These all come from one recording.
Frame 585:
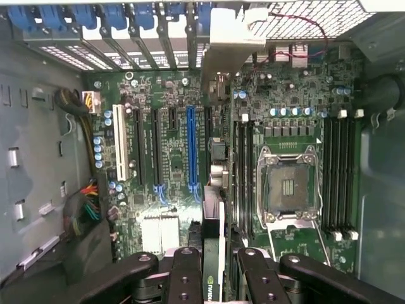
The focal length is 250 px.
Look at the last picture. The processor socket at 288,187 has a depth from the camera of 12.0 in.
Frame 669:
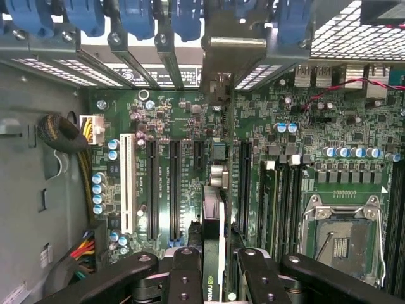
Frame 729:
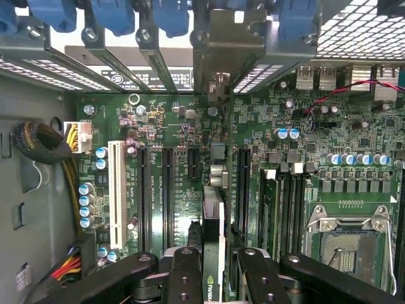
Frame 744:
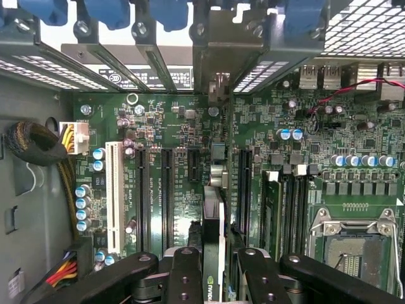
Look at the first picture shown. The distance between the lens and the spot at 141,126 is 11.2 in.
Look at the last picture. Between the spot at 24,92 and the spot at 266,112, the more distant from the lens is the spot at 266,112.
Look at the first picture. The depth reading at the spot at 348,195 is 12.0 in.
